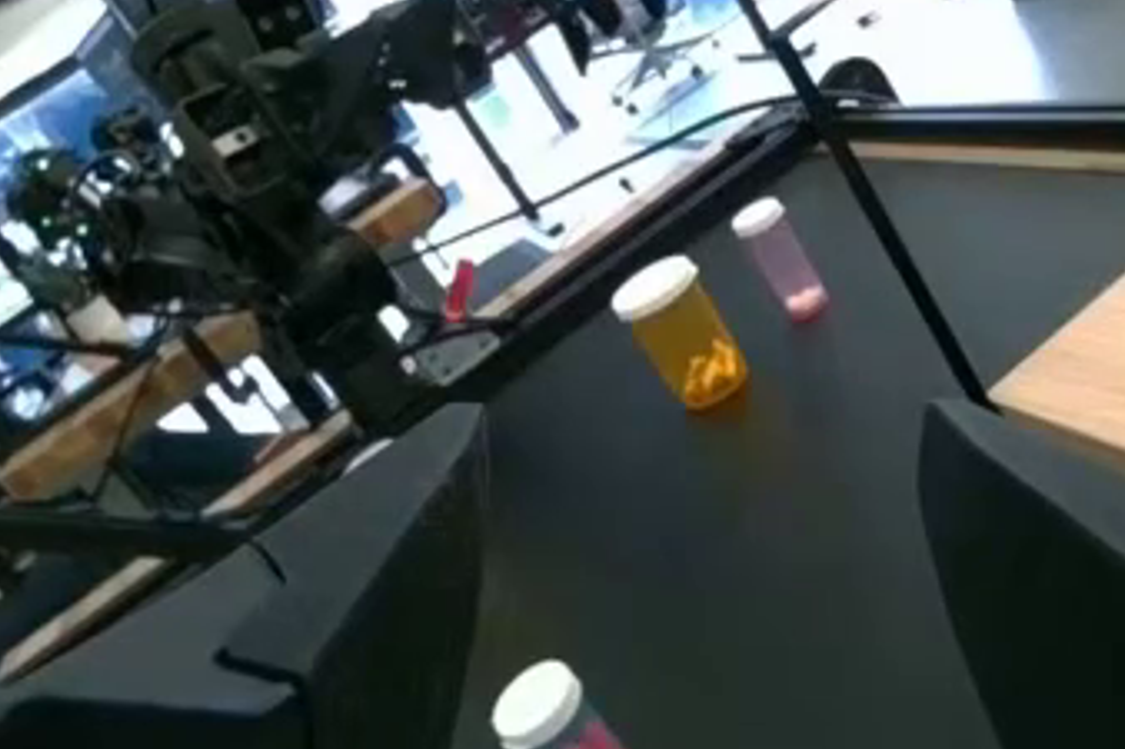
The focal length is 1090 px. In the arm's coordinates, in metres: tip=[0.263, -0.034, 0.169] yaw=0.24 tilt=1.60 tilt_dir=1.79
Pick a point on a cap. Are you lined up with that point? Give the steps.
Cap: at (540, 700)
Where the gripper would land if it went straight down: below the image
Gap right in the image ≈ -0.110 m
Gap up in the image ≈ 0.157 m
Image right, in the arm's axes = (cos(yaw), sin(yaw)) = (cos(0.24), sin(0.24)) = (0.971, 0.238)
Image up, in the arm's axes = (-sin(yaw), cos(yaw)) = (-0.238, 0.971)
Move = gap right × image right + gap up × image up = -0.110 × (0.971, 0.238) + 0.157 × (-0.238, 0.971) = (-0.144, 0.126) m
Target = tip + move = (0.263, -0.034) + (-0.144, 0.126) = (0.119, 0.092) m
Length of the move = √((-0.144)² + 0.126²) = 0.191 m
Lined up (within 0.02 m)? 0.191 ≥ 0.02, so no
